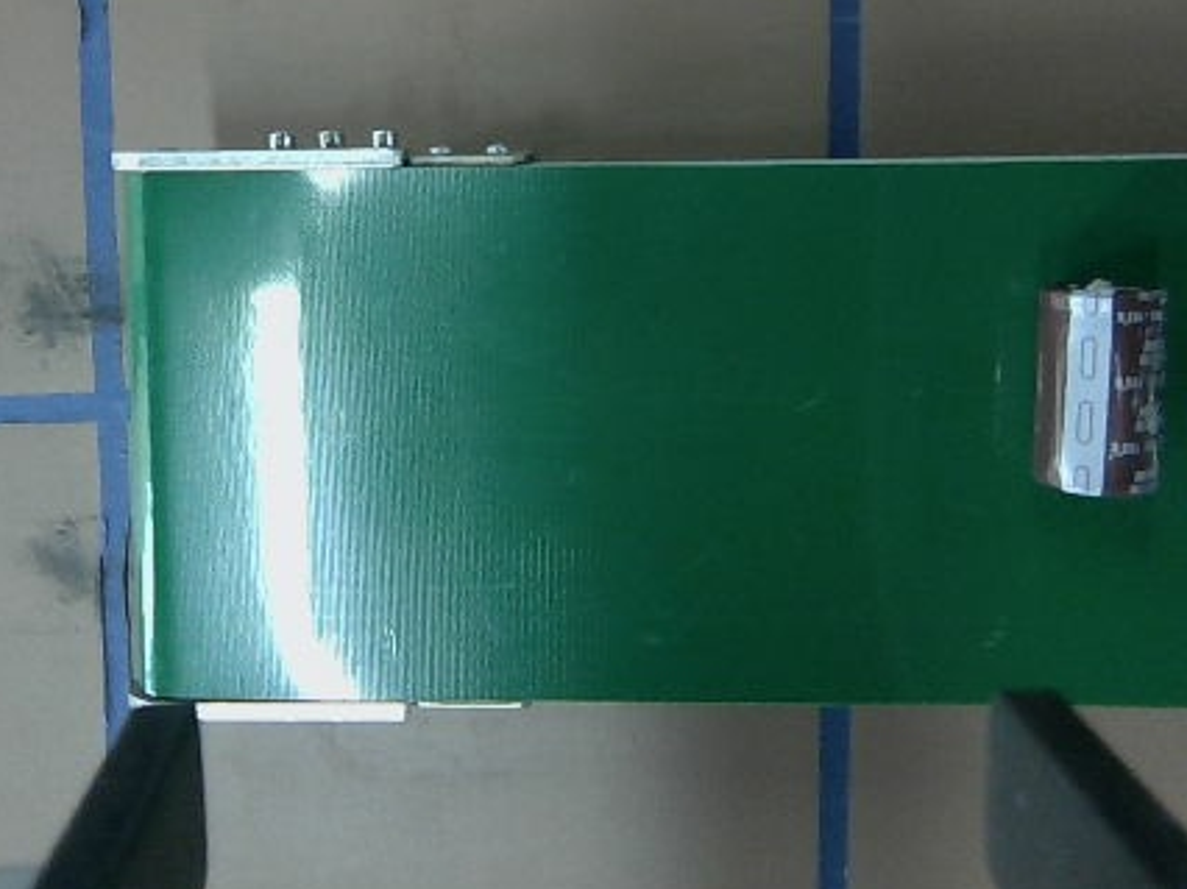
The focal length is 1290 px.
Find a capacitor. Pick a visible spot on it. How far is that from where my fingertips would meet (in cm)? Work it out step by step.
Where the fingertips would meet: pixel (583, 726), depth ≈ 16.0 cm
Capacitor: pixel (1099, 377), depth ≈ 33.1 cm
Forward = object depth − fingertip depth = 33.1 − 16.0 = 17.1 cm
Right of the fingertips ≈ 14.5 cm
Down from the fingertips ≈ -2.7 cm
Straight-line distance = √(forward² + right² + down²) = √(17.1² + 14.5² + (-2.7)²) = 22.6 cm
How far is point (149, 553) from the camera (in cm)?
36.3
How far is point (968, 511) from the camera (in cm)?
35.1
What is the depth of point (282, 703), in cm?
36.1
